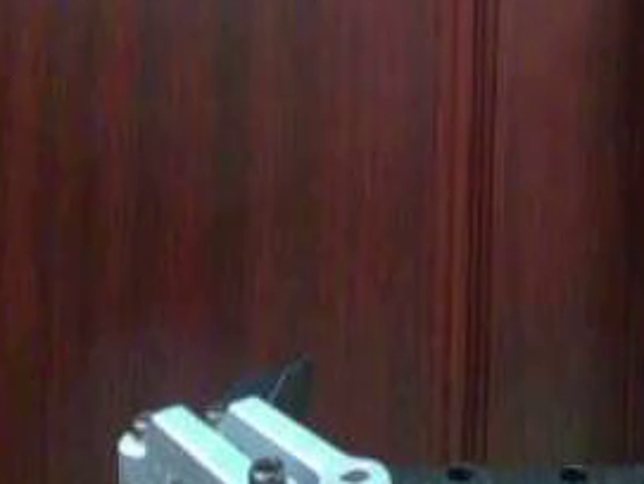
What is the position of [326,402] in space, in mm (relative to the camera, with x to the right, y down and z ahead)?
(8, 97, 655)

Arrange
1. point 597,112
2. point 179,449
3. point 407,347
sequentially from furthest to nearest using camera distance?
point 407,347 > point 597,112 > point 179,449

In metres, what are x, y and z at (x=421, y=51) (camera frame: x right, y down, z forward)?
(0.081, -0.115, 0.611)

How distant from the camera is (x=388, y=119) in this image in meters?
0.621

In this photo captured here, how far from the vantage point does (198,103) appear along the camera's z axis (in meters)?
0.639

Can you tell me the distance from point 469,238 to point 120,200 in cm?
28.0

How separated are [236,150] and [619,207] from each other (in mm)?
310

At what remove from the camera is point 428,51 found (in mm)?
610

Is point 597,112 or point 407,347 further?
point 407,347

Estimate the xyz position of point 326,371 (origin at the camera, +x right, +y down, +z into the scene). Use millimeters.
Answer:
(8, 77, 651)

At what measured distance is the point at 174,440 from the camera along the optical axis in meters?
0.164

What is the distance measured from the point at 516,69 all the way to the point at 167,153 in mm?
284

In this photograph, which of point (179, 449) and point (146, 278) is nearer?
point (179, 449)

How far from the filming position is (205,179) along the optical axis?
2.119ft

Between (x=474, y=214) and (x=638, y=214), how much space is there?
130 millimetres

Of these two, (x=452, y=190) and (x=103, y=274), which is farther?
(x=103, y=274)

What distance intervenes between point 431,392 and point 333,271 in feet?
0.357

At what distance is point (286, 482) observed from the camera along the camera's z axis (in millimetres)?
143

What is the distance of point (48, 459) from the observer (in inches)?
27.07

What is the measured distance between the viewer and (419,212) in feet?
2.052

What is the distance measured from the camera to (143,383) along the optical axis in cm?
67.1

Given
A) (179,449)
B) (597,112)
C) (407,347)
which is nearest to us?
(179,449)

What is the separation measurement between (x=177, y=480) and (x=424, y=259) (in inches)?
18.52
